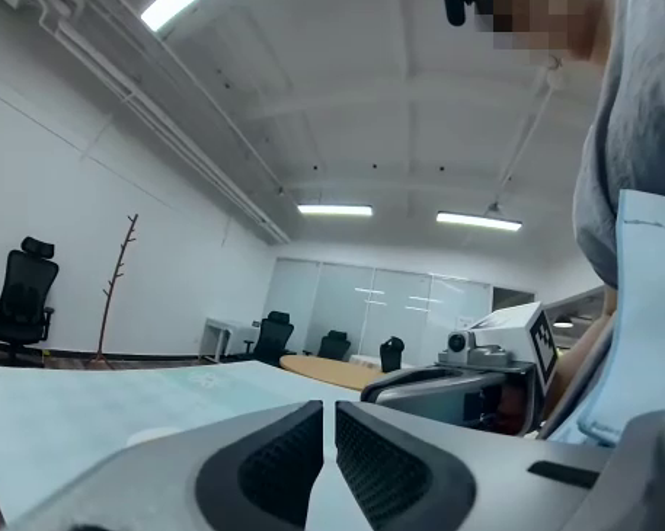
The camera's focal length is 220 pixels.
- Distance of the point at (329, 216) from the lens? Reply in plain English.
- Maybe 4.74 m.
- Length of the straight line joining the point at (348, 320) and the point at (483, 232)? Reply in plain English.
- Approximately 3.12 m.
- Which is further into the scene, the point at (348, 320) or the point at (462, 120)? Reply in plain English.
- Farther: the point at (348, 320)
- Are the camera and the point at (192, 261) separated by more than 6 m?
- no
